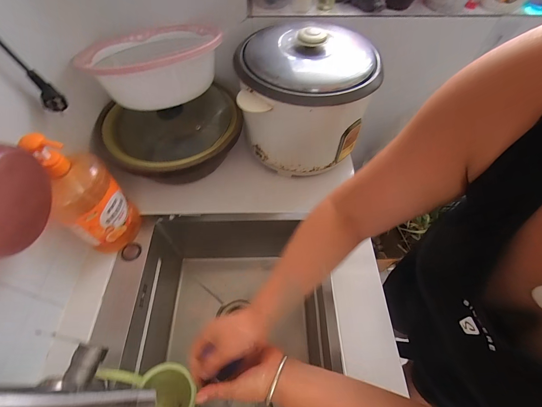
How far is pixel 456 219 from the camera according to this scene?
374 millimetres

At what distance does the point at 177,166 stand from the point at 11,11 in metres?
0.635

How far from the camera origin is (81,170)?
45.8cm

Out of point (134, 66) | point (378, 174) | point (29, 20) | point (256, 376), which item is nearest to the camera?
point (378, 174)

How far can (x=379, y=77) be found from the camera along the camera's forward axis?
1.646 ft

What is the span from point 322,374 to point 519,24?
3.077ft

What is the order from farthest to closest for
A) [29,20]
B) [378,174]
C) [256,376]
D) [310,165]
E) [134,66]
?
[29,20], [310,165], [134,66], [256,376], [378,174]

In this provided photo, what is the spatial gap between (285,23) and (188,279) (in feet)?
2.236

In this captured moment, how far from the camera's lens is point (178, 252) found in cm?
71.6

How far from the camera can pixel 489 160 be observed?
0.224 m

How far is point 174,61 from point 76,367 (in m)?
0.492

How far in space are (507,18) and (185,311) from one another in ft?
3.577

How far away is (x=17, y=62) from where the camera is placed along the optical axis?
39.0 centimetres

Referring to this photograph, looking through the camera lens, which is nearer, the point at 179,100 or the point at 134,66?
the point at 134,66

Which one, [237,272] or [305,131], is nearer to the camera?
[305,131]

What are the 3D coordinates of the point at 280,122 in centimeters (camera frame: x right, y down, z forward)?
(1.8, -15.6, 52.1)

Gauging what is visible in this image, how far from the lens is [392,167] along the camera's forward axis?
30.2cm

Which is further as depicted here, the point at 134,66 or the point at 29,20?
the point at 29,20

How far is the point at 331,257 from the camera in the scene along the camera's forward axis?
0.404 m

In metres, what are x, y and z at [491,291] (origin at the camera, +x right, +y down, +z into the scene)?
(0.212, 0.085, 0.259)

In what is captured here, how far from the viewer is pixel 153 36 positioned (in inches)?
25.25

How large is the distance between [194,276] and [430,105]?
2.205 feet

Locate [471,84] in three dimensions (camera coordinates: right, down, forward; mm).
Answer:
(172, -102, 231)
